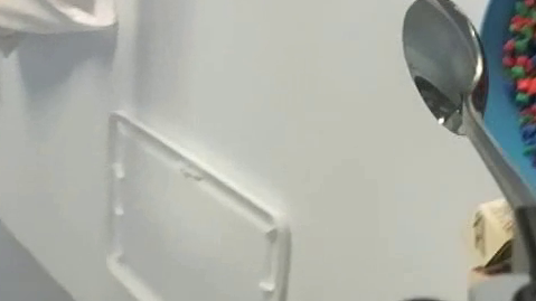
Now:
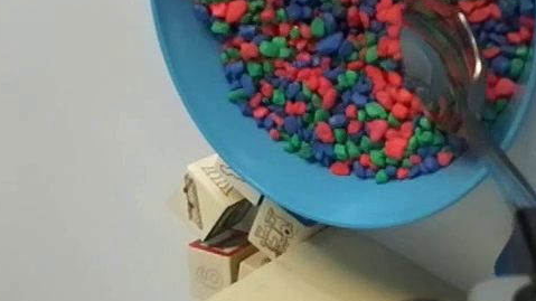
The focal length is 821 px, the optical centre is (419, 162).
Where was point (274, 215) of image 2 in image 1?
out of view
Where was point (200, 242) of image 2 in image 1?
[481, 268]
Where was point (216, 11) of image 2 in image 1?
[521, 85]
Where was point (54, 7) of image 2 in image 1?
[384, 77]
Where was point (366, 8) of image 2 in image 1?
out of view
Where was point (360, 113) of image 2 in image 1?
out of view
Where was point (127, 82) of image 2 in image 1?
[433, 137]
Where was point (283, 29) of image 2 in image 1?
out of view
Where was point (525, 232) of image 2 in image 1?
on the gripper
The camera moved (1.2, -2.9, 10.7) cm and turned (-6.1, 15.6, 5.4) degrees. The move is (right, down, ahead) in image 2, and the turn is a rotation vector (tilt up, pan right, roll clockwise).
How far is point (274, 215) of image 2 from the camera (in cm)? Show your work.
Same point in image 1: out of view, so can't triangulate
Depth ≈ 40.6 cm
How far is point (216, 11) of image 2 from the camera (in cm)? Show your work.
Same point in image 1: (521, 85)
Lens distortion: small
With the camera's turn undone = (521, 85) rotated by (6.1, -15.6, -5.4) degrees = (284, -4)
Shift in x = 284 - 216 = 68 px
Pixels from centre = 284 - 419 = -135 px
Depth = (focal length * move right - pixels from centre * move ahead) / shift = (821 * 1.2 - (-135) * 10.7) / 68 = (985.2 - (-1444.5)) / 68 = 2429.7 / 68 = 35.7 cm
